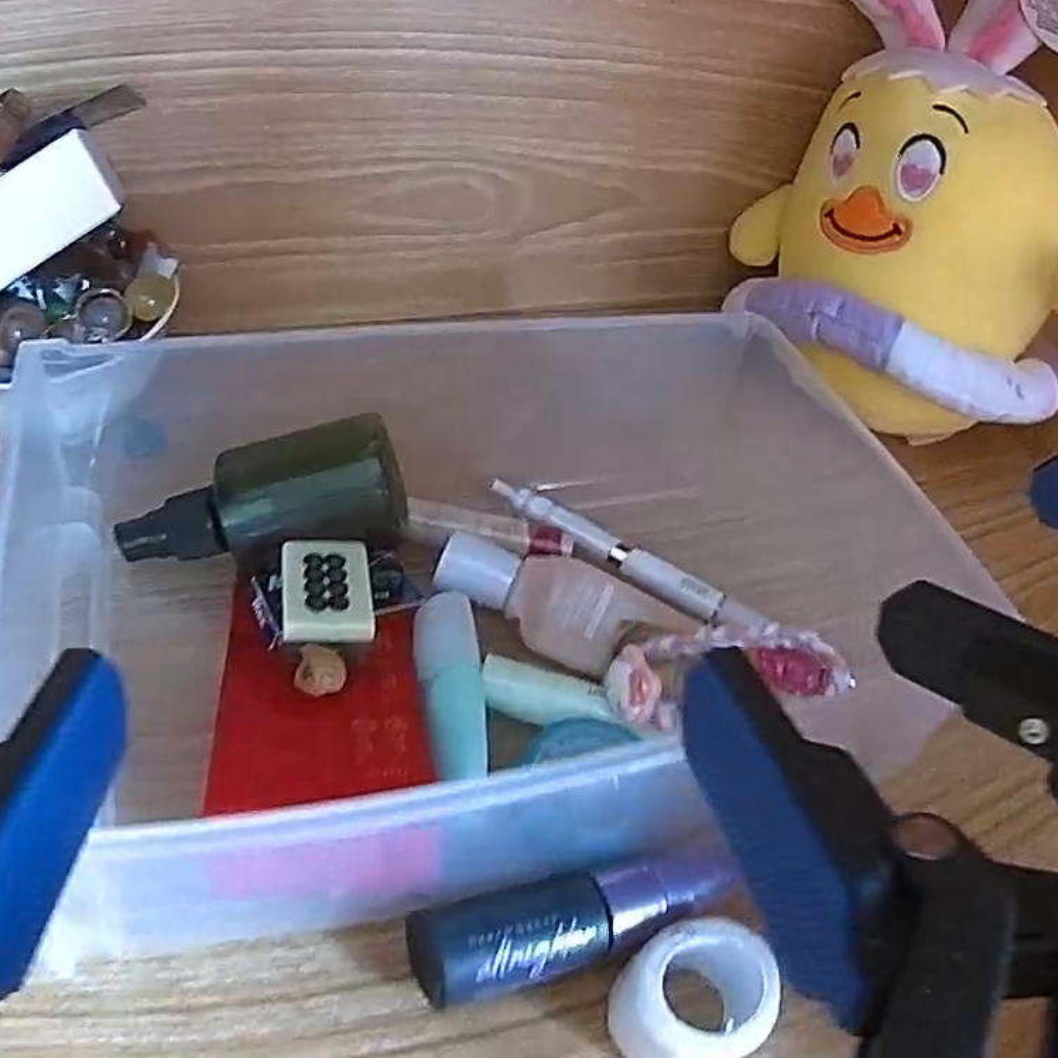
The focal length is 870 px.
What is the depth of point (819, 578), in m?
0.275
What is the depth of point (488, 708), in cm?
24.3
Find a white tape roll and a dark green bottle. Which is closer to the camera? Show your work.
White tape roll: pixel (723, 951), depth ≈ 17.0 cm
Dark green bottle: pixel (331, 479), depth ≈ 25.1 cm
Comparison: 17.0 < 25.1
Answer: white tape roll
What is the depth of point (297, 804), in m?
0.187
